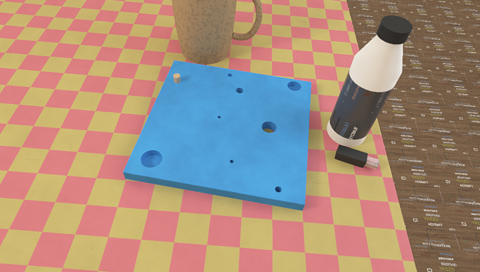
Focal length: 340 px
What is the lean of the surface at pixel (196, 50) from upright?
6°
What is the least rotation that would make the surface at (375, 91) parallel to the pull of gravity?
1°
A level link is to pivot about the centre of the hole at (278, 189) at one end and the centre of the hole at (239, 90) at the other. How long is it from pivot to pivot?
16 centimetres
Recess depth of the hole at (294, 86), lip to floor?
1 centimetre
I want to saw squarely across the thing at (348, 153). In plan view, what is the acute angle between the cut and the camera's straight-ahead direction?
20°
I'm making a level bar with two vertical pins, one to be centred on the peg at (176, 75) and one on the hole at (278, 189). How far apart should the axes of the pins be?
21 centimetres
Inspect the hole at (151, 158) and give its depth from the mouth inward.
1 centimetre
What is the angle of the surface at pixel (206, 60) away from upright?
8°
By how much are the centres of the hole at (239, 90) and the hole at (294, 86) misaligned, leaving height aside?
8 centimetres
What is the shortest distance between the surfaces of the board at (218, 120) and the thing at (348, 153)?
4 centimetres
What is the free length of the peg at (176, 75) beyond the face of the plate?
1 centimetre
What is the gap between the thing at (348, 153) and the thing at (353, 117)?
1 centimetre
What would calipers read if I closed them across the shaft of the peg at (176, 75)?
1 centimetre
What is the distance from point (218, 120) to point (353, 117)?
17 centimetres
